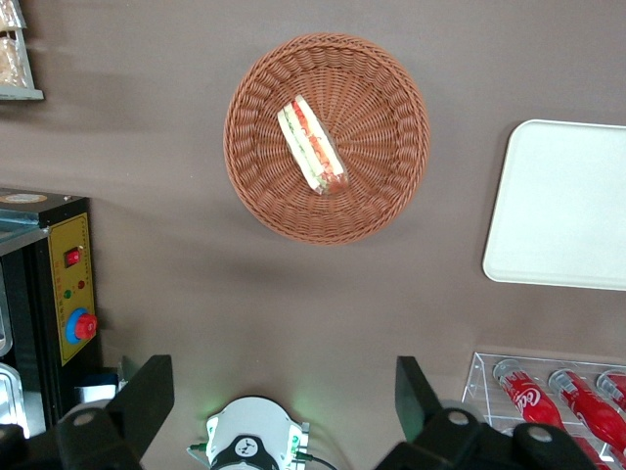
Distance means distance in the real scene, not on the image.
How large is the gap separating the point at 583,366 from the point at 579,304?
0.132 metres

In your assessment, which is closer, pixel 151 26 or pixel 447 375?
pixel 151 26

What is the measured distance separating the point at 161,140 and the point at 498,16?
0.529 meters

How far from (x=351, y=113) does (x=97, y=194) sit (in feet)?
1.423

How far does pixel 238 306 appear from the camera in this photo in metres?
0.680

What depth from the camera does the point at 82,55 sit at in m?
0.561

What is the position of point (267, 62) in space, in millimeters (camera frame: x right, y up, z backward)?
(-64, 238, -506)

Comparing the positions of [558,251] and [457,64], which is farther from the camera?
[558,251]

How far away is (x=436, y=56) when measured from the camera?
0.551 meters

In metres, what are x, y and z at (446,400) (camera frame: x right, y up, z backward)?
(0.238, -0.293, -0.688)

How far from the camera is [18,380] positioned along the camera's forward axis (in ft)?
1.901

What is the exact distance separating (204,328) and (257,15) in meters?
0.522

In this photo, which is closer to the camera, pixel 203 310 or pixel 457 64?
pixel 457 64

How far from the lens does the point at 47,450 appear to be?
0.326 feet

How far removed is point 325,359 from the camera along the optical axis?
70.8 centimetres

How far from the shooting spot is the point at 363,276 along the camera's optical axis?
65.7 centimetres

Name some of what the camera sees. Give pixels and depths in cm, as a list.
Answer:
- basket (391, 187): 58.1 cm
- sandwich (311, 146): 49.7 cm
- tray (567, 206): 61.0 cm

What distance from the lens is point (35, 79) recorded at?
1.879 ft
